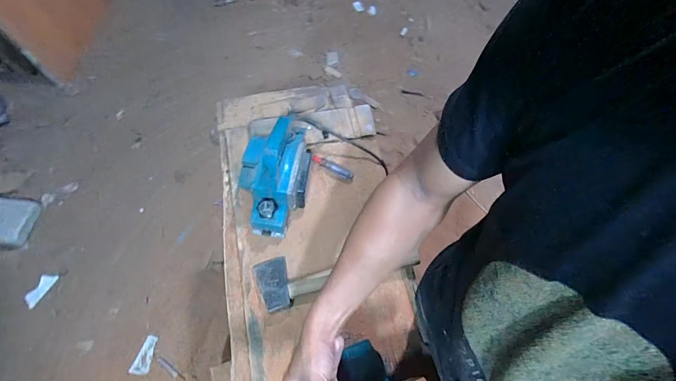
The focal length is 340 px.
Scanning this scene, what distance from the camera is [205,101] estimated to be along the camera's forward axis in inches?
76.97

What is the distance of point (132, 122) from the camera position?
78.20 inches

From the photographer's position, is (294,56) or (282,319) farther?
(294,56)

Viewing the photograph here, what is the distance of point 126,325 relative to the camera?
4.732ft

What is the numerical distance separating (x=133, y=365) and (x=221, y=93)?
1.416 meters

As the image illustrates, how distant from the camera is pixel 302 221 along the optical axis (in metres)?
0.805

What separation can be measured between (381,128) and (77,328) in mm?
1683

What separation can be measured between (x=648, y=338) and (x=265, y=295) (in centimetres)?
61.9

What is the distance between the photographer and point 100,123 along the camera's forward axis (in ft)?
6.411

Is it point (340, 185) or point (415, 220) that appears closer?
point (415, 220)

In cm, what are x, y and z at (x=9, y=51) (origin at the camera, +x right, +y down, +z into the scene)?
(-192.3, -81.3, 197.9)

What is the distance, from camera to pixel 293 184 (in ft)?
2.437

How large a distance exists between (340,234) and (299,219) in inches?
4.04

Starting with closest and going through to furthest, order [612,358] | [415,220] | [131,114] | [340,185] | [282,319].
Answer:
[612,358]
[415,220]
[282,319]
[340,185]
[131,114]

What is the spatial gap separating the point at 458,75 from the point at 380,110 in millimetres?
583

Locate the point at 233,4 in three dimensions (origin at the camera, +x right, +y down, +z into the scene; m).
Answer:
(-0.737, -1.312, 2.410)

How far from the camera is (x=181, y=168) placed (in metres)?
1.814

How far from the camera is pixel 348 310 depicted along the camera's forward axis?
47.7 centimetres

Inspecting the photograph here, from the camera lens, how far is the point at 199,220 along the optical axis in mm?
1784

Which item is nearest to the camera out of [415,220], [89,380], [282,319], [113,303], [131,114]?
[415,220]

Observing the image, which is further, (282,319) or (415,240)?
(282,319)

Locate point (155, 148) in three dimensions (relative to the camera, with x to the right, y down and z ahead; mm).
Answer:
(-1007, -234, 1877)

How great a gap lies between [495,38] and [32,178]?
2249mm
